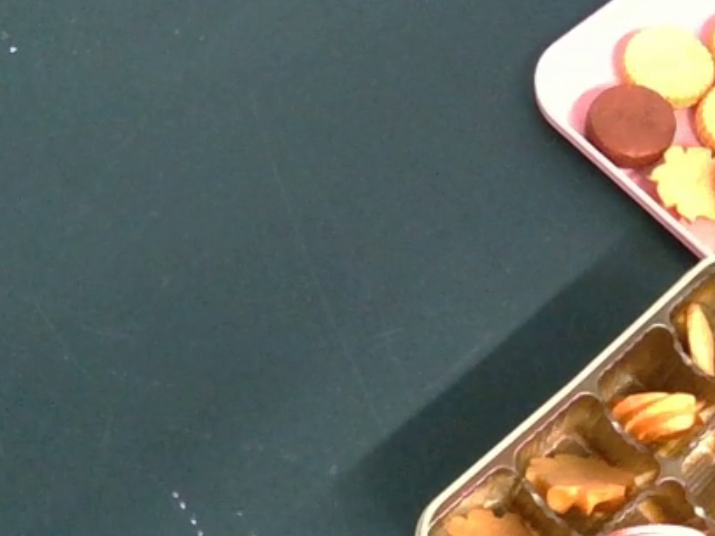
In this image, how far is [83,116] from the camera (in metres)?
0.41

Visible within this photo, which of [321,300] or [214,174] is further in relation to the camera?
[214,174]

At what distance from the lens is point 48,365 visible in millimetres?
358

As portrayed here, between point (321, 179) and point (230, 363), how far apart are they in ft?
0.34

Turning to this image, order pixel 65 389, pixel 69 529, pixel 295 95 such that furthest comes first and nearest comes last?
pixel 295 95
pixel 65 389
pixel 69 529

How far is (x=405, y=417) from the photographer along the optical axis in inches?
13.25

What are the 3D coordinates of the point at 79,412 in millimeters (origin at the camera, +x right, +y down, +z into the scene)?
(-123, 65, 348)

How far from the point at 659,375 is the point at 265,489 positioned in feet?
0.57

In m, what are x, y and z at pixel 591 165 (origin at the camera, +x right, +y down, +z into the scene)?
(0.119, -0.052, 0.382)

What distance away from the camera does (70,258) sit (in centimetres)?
38.0

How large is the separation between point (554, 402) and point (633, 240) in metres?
0.12

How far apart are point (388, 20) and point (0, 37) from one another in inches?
8.35

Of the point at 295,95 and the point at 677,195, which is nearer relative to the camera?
the point at 677,195

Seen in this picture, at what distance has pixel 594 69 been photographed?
0.40 meters

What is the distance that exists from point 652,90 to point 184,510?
29.9cm

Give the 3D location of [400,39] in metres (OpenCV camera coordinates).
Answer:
(0.024, -0.124, 0.422)

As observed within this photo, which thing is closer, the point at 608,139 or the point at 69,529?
the point at 69,529

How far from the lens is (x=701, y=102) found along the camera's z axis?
1.253 feet

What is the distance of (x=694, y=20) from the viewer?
0.41 m

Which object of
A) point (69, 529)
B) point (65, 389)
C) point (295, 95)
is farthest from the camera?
point (295, 95)

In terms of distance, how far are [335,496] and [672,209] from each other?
20.7 centimetres

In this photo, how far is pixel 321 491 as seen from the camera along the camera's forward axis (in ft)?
1.07

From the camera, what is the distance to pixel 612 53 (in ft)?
1.33
